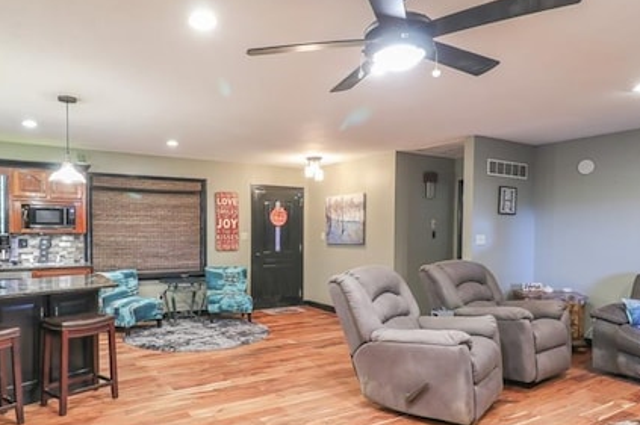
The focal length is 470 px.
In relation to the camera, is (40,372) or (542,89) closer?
(40,372)

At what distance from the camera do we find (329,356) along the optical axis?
493 cm

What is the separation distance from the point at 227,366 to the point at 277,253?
3578mm

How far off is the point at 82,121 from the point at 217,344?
2821 millimetres

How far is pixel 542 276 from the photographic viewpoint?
247 inches

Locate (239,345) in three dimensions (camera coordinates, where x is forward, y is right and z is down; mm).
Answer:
(5216, -935, 1542)

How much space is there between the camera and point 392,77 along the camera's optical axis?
11.7 ft

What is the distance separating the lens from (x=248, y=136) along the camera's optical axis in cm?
548

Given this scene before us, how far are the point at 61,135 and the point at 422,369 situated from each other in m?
4.74

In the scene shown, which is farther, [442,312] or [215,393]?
[442,312]

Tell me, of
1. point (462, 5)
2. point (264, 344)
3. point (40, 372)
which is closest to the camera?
point (462, 5)

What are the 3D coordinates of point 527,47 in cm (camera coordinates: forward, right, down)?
(308, 122, -97)

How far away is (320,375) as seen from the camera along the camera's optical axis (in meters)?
4.23

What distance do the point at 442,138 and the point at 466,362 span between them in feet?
11.0

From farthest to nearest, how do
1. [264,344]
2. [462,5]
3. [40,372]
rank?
1. [264,344]
2. [40,372]
3. [462,5]

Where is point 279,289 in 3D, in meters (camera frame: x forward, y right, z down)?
(7.88, -0.72, 1.33)

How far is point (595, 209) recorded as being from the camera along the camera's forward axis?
19.0 ft

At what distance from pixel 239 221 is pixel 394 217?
8.06 feet

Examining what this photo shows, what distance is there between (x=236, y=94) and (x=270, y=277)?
446 cm

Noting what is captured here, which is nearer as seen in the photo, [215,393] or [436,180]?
[215,393]

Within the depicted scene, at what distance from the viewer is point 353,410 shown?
3.41 m

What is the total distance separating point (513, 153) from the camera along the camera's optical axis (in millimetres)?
6147

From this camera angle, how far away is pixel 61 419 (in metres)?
2.99
